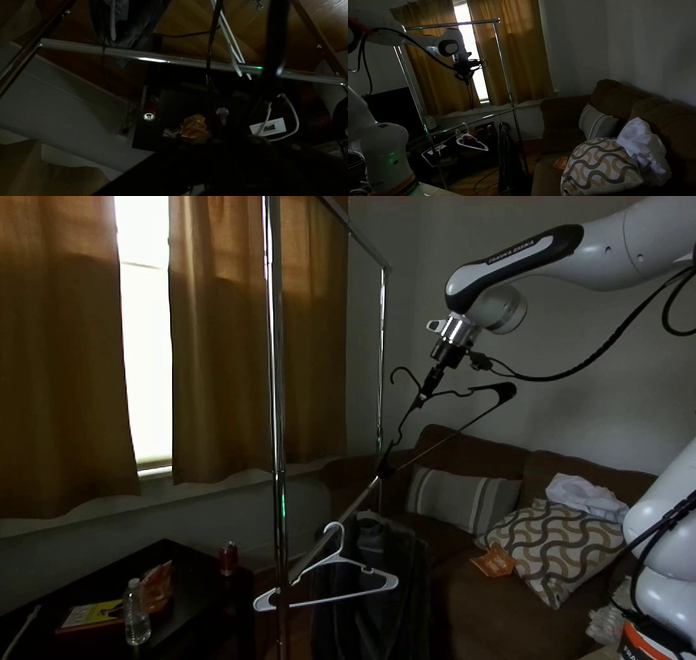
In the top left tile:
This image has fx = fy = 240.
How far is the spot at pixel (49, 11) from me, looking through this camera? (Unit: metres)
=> roughly 1.34 m
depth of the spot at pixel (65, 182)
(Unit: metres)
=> roughly 1.10 m
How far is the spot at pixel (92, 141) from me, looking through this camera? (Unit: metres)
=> roughly 1.44 m
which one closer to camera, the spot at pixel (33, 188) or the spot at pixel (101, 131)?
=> the spot at pixel (33, 188)
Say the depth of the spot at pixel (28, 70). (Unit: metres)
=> roughly 1.45 m
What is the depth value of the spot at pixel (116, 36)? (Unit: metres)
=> roughly 0.62 m
